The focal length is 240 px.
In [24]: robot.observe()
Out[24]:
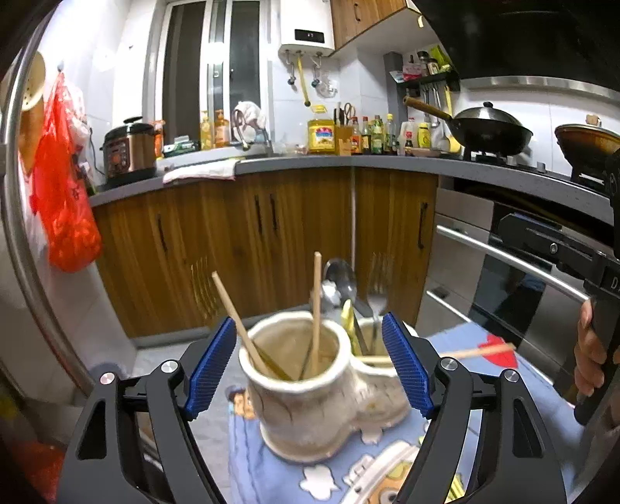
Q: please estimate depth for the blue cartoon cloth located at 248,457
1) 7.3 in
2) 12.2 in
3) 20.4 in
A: 1)
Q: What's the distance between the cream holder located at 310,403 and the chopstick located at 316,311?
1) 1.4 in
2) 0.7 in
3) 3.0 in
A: 3)
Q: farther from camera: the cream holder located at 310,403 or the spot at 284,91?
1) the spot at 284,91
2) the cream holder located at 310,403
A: 1)
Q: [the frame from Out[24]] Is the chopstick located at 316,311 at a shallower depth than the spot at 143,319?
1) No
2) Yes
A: 2)
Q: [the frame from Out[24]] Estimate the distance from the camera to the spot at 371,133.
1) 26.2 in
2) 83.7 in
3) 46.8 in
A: 3)
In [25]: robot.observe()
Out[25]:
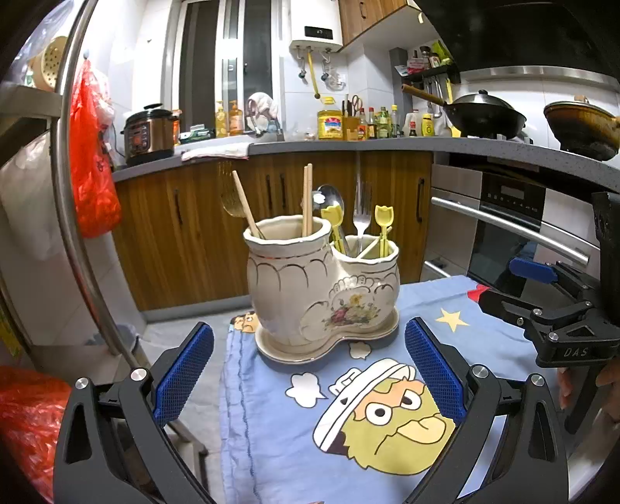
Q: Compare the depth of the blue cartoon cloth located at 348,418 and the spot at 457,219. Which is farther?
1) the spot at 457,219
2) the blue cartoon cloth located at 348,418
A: 1)
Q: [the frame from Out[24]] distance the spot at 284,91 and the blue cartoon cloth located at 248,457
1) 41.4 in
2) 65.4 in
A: 2)
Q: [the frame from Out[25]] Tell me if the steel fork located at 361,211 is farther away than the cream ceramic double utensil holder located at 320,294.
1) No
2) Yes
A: 2)
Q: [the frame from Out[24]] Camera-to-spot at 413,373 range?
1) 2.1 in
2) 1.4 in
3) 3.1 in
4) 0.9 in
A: 3)
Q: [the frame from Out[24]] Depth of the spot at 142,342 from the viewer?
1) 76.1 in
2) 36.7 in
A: 2)
